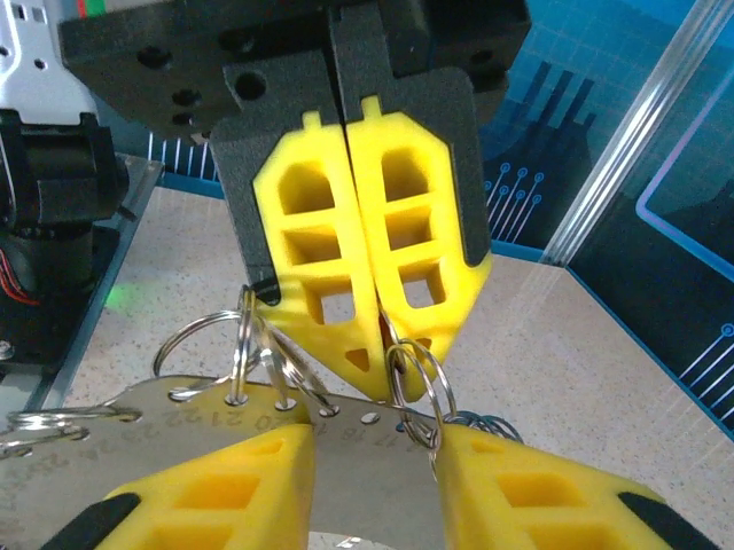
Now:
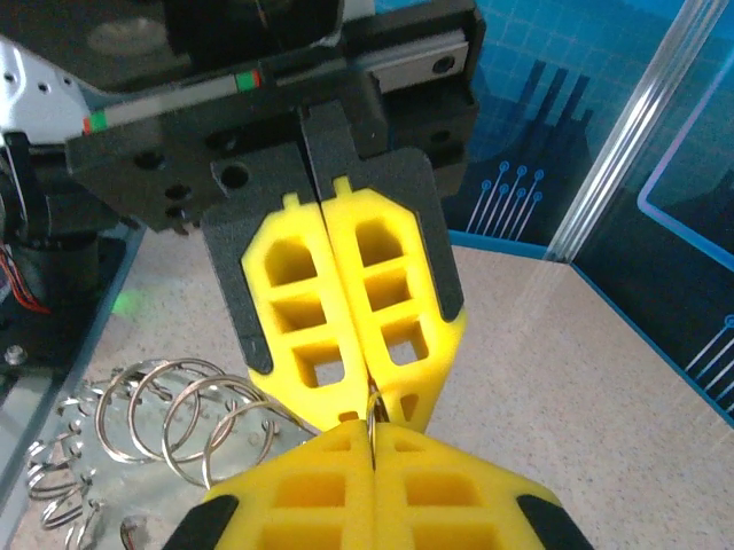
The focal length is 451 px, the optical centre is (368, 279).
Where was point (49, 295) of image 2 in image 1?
[39, 286]
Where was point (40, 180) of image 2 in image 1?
[32, 163]
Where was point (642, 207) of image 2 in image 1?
[641, 214]
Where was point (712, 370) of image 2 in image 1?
[707, 378]
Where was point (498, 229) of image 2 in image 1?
[496, 230]
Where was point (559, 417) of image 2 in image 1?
[561, 424]
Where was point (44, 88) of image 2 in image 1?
[40, 65]
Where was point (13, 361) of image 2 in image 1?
[1, 357]
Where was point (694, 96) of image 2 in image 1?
[696, 105]
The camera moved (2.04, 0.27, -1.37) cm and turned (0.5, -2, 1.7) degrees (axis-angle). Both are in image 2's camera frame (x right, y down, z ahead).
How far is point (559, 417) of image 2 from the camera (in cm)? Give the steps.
Same point in image 1: (561, 424)
Lens distortion: small
Without the rotation = (561, 424) rotated by (-0.5, 2, -1.7) degrees = (585, 425)
Disparity in x = 585 - 559 = 26 px
Pixels from centre = 585 - 368 = 217 px
Depth = (focal length * move right - pixels from centre * move ahead) / disparity = (451 * 2.04 - 217 * (-1.37)) / 26 = (920.04 - (-297.29)) / 26 = 1217.33 / 26 = 46.8 cm
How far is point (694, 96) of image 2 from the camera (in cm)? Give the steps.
Same point in image 1: (696, 105)
Lens distortion: small
Without the rotation = (696, 105) rotated by (-0.5, 2, -1.7) degrees = (714, 95)
Disparity in x = 714 - 694 = 20 px
Pixels from centre = 714 - 368 = 346 px
Depth = (focal length * move right - pixels from centre * move ahead) / disparity = (451 * 2.04 - 346 * (-1.37)) / 20 = (920.04 - (-474.02)) / 20 = 1394.06 / 20 = 69.7 cm
